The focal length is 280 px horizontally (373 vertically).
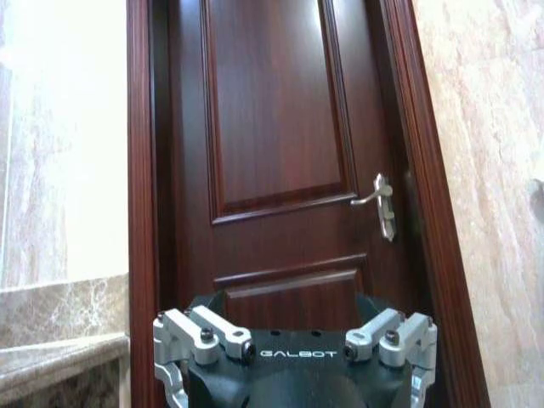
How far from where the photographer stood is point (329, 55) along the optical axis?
902mm

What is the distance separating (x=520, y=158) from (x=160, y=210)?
0.953m

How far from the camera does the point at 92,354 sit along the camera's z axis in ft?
1.891

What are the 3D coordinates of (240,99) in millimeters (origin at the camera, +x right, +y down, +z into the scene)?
(-115, -264, 911)

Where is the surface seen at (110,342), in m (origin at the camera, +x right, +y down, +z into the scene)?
(-0.387, 0.238, 0.643)

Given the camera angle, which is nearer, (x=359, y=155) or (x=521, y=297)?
(x=521, y=297)

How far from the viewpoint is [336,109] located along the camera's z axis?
0.871 meters

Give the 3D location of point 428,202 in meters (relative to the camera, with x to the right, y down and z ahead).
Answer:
(0.384, -0.008, 0.690)

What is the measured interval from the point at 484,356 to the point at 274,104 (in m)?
0.749

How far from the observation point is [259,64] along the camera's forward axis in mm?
925

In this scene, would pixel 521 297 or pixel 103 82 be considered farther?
pixel 103 82

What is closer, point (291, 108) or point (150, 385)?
point (150, 385)

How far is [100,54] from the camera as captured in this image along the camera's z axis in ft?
2.858

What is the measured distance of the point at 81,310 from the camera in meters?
0.732

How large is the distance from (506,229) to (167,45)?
1.080 m

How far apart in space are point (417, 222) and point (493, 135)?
25.1 centimetres

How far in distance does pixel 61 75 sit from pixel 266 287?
82.2 cm

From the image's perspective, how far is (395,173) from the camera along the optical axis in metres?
0.807

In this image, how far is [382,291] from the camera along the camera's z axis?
2.530ft

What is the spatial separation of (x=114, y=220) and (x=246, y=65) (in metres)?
0.548

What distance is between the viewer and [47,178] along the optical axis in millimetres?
818
